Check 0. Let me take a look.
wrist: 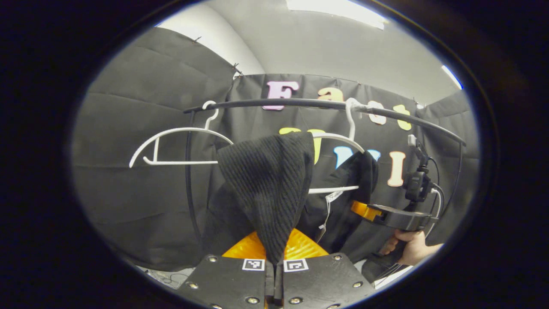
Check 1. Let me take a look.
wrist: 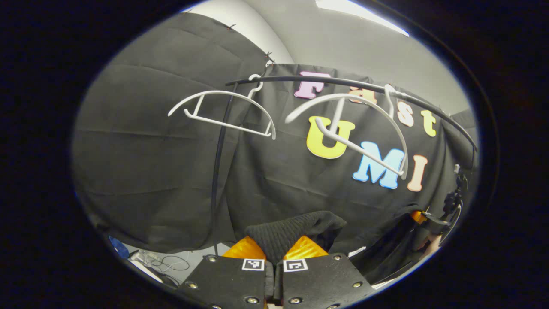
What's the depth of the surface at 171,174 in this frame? Around 0.626 metres
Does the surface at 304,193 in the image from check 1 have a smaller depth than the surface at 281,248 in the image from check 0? No
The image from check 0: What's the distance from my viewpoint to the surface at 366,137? Around 0.859 metres
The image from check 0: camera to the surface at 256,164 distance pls Around 0.110 metres
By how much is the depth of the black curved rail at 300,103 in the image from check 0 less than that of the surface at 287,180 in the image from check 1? 0.615 metres
